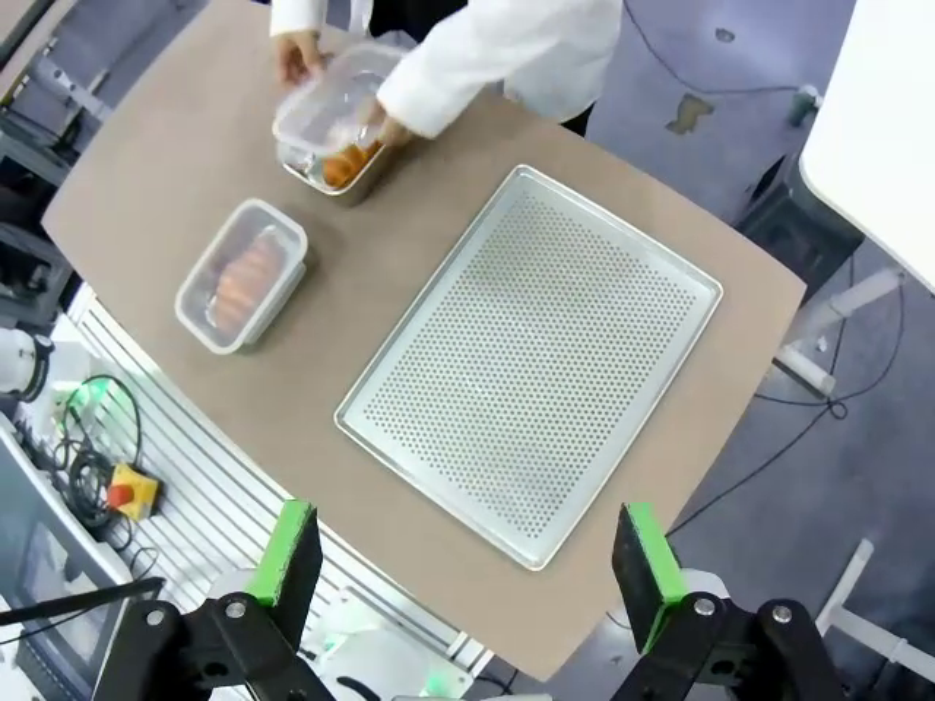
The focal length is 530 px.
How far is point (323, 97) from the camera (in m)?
0.644
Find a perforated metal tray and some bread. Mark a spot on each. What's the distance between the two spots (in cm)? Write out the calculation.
Perforated metal tray: at (528, 365), depth ≈ 61.9 cm
Bread: at (249, 278), depth ≈ 65.8 cm
Gap across the image ≈ 38.0 cm
Depth gap = 65.8 - 61.9 = 3.9 cm
Straight-line distance = √(gap across the image² + depth gap²) = √(38.0² + 3.9²) = 38.2 cm
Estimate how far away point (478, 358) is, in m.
0.628
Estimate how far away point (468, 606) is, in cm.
58.1
